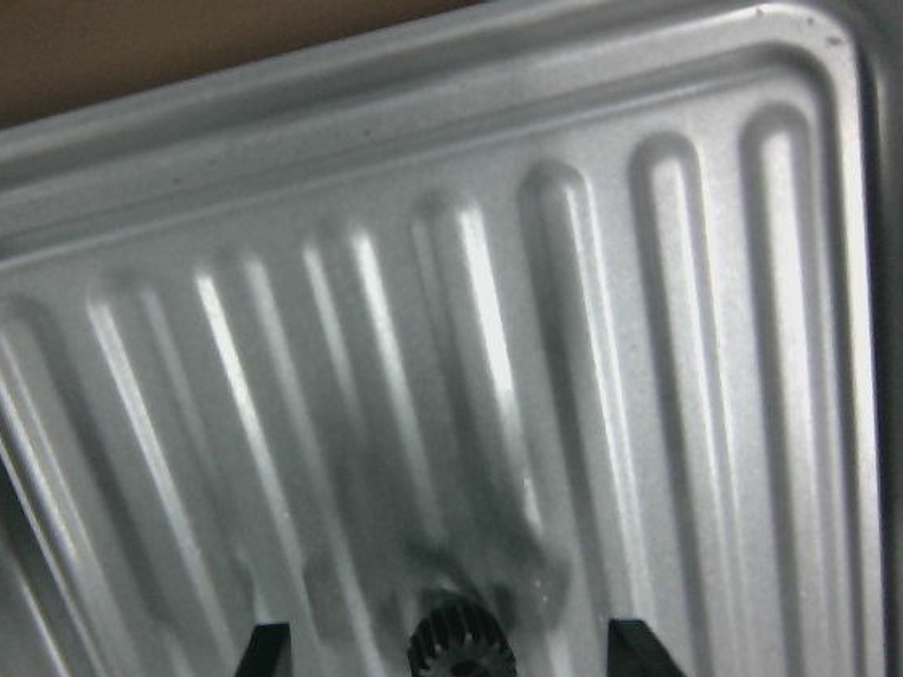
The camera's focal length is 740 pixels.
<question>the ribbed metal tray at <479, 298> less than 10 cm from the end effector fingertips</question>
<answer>Yep.</answer>
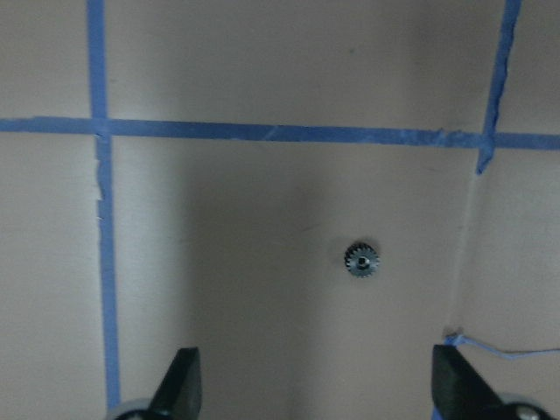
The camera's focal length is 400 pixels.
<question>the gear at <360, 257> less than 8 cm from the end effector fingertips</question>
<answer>Nope.</answer>
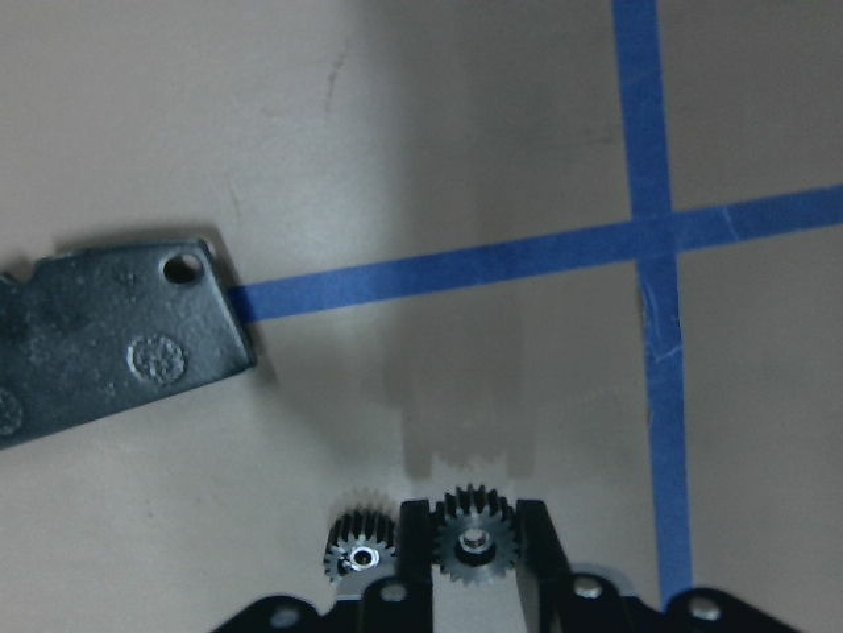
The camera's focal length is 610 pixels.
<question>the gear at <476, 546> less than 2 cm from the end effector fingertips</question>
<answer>Yep.</answer>
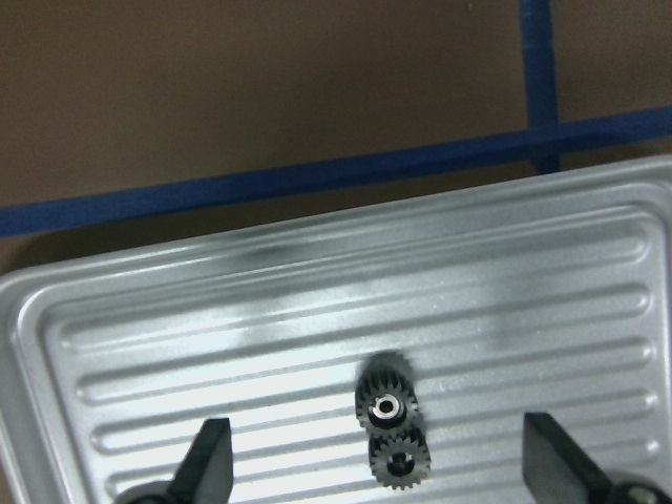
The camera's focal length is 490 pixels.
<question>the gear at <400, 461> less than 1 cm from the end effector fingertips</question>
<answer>Nope.</answer>
